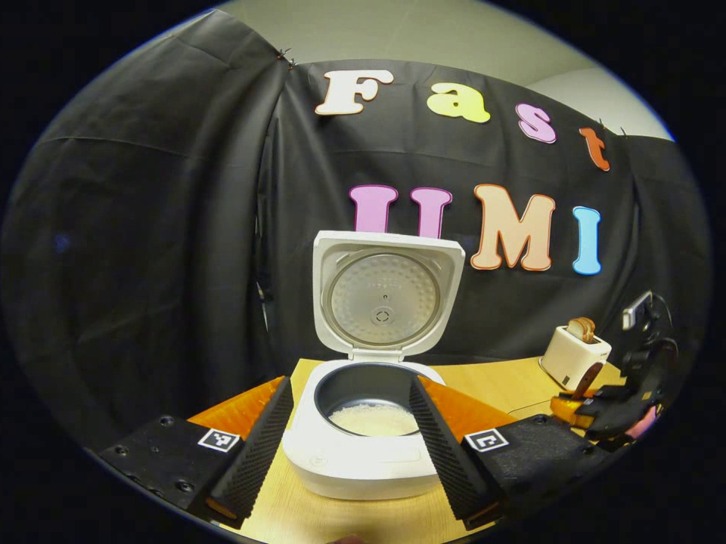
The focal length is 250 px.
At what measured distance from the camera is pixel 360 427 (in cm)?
35.6

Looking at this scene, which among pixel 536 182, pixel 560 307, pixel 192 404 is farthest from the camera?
pixel 560 307

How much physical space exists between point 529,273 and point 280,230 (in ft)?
2.731

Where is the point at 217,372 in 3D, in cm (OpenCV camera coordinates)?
(-43.5, 34.4, 57.1)

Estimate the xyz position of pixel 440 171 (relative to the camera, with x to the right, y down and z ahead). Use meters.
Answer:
(0.244, -0.357, 0.668)

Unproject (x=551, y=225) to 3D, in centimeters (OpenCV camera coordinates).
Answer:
(67.5, -19.2, 65.5)

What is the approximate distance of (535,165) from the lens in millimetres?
622

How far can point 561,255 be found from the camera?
2.188ft

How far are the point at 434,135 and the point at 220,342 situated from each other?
0.980m

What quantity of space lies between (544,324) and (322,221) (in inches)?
36.07

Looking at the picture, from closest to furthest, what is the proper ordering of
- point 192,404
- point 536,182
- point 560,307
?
point 192,404
point 536,182
point 560,307

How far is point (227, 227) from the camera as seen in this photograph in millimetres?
568

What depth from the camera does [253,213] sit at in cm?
64.1

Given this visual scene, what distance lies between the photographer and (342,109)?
0.666 meters

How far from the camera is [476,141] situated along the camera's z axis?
24.92 inches

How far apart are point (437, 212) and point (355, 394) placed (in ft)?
1.977

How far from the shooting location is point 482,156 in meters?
0.642

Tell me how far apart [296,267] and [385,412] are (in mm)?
507

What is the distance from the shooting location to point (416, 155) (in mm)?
669

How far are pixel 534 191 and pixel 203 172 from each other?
1.007 meters

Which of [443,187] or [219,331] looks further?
[443,187]

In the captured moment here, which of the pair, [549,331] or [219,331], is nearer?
[219,331]

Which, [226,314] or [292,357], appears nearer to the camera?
[226,314]
